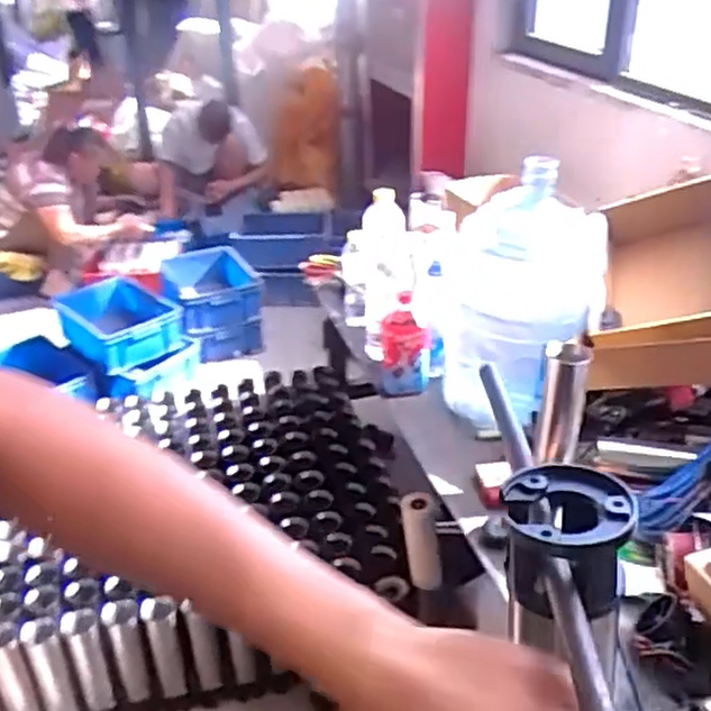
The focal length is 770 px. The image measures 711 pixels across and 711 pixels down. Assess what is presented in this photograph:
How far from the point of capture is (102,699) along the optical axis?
169.1 cm

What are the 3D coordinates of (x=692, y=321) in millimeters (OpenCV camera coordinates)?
(571, -57, 1312)

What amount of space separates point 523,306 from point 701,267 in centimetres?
35.9

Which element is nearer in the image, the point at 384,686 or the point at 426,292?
the point at 384,686

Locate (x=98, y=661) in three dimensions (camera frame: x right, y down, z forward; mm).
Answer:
(-537, 637, 1620)

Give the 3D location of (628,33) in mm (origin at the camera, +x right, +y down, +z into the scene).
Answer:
(823, -972, 2319)

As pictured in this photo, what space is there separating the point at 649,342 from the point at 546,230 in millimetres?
309

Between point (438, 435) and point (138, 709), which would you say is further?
point (138, 709)

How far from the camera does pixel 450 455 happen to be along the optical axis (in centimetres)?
145.0

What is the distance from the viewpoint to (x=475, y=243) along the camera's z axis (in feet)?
5.15

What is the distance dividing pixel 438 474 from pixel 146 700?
0.87m

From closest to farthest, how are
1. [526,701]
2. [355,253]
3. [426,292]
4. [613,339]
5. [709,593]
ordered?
[526,701] < [709,593] < [613,339] < [426,292] < [355,253]

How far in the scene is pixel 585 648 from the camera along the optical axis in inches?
15.04

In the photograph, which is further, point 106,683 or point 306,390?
point 306,390

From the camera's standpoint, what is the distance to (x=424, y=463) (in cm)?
145.1

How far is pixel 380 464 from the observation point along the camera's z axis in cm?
197.3

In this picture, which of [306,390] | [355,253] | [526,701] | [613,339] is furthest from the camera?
[306,390]

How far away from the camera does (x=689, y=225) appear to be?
1565mm

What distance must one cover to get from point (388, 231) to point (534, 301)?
48.1 centimetres

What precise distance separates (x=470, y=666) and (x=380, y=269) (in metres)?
1.54

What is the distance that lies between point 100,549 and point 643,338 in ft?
3.56

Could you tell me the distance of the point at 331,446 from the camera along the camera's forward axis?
79.18 inches

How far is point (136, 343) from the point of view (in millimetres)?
2727
